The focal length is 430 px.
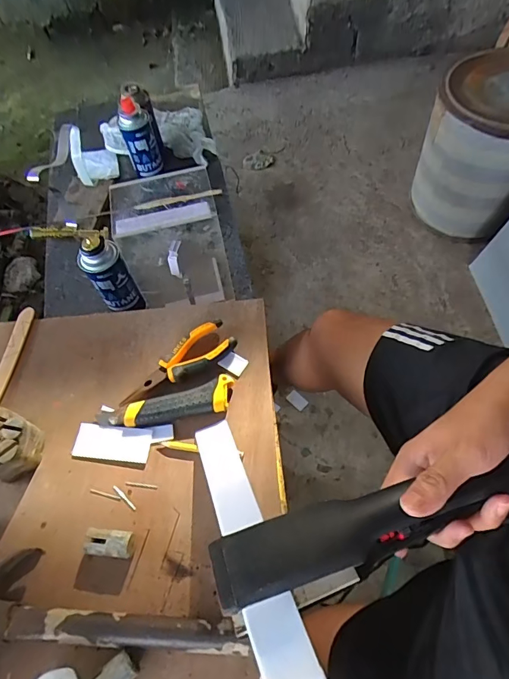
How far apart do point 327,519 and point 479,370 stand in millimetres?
301

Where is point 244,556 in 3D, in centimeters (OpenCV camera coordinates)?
(-0.7, 15.8, 31.3)

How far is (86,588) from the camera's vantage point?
0.441 m

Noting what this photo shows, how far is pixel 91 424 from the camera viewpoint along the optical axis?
1.712 ft

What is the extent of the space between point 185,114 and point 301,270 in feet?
2.283

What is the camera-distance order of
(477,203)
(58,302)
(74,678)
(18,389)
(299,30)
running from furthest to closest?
(299,30) > (477,203) > (58,302) > (18,389) > (74,678)

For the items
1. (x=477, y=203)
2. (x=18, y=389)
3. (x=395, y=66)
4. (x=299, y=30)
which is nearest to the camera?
(x=18, y=389)

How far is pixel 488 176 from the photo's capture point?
1318mm

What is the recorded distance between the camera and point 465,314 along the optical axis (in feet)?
4.620

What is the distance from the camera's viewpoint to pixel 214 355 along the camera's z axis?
0.533m

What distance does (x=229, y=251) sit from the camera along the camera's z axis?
0.885 meters

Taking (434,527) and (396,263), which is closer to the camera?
(434,527)

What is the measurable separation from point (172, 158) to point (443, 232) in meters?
1.031

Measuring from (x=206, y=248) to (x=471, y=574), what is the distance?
1.774 feet

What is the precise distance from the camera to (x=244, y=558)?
0.312 meters

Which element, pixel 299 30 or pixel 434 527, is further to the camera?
pixel 299 30

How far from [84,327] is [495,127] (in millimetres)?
1227

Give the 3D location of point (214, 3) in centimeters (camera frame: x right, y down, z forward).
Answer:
(-21.2, -179.7, 230.1)

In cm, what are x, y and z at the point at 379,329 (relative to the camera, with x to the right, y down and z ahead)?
(18.0, -1.4, 62.0)

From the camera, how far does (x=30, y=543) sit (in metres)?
0.465

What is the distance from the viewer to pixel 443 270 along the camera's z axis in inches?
58.89

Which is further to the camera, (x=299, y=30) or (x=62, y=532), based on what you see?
(x=299, y=30)

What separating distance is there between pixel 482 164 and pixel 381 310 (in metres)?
0.521
